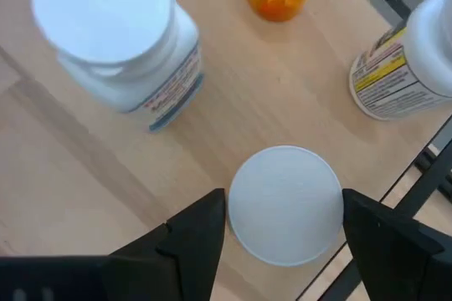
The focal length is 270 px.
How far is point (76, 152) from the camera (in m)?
0.286
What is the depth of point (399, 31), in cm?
13.6
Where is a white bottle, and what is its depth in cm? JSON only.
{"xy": [124, 41], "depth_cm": 8.1}
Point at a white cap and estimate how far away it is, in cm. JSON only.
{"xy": [105, 32], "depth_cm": 8.1}
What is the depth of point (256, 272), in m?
0.164
